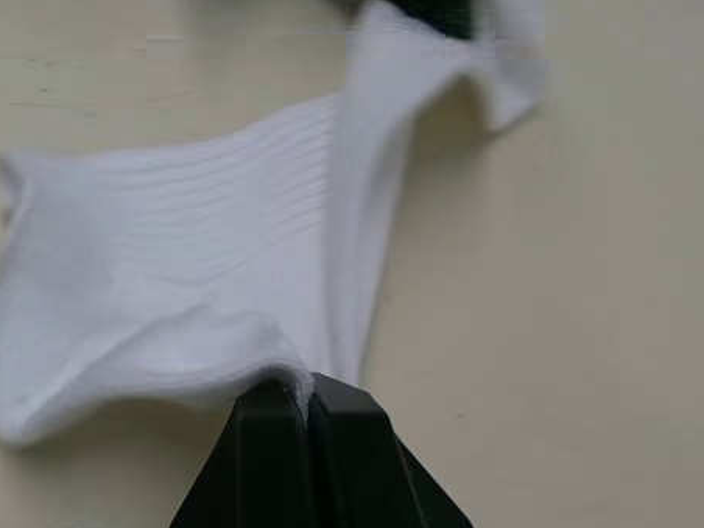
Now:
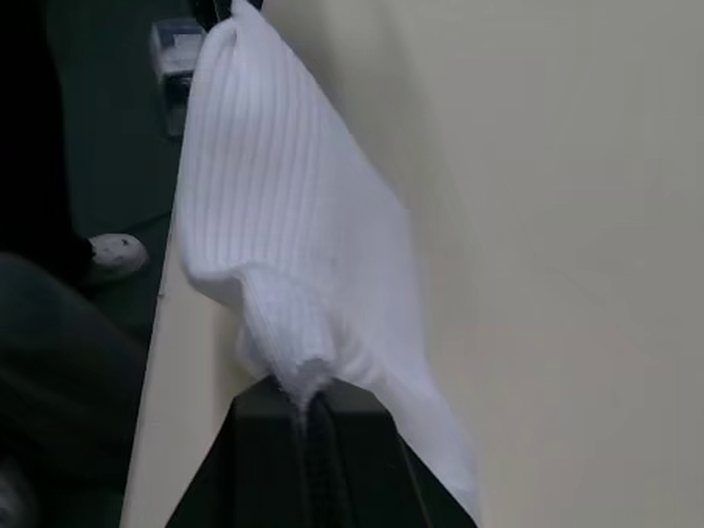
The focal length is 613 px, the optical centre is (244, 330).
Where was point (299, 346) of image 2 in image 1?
moved
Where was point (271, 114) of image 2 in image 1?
moved
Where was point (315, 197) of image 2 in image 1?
moved
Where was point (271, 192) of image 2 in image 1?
moved
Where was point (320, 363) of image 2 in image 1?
moved
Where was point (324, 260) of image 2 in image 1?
moved
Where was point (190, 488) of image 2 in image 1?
on the gripper
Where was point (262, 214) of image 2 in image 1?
moved
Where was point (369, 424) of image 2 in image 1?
on the gripper
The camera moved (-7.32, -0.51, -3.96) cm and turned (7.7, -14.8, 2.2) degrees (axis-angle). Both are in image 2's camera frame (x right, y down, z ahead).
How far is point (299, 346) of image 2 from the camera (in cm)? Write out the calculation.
In image 1: it moved, so can't triangulate
Depth ~ 8.7 cm
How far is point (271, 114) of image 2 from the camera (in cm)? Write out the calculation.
In image 1: it moved, so can't triangulate
Depth ~ 11.7 cm
